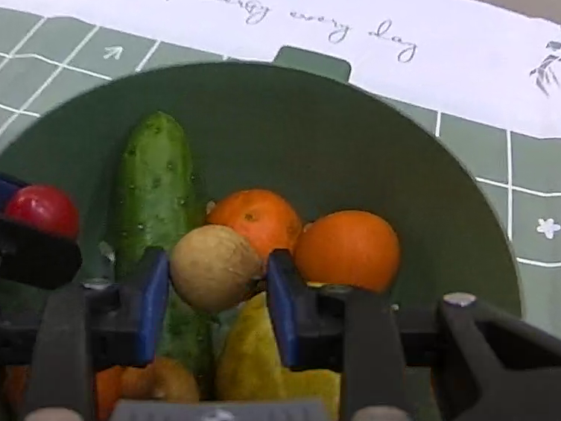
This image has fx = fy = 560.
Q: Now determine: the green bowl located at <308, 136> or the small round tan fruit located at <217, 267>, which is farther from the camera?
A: green bowl
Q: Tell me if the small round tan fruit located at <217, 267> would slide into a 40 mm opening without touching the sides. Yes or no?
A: Yes
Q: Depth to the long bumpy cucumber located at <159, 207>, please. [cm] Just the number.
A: 21.0
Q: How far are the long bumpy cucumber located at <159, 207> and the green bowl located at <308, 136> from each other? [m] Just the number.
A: 0.072
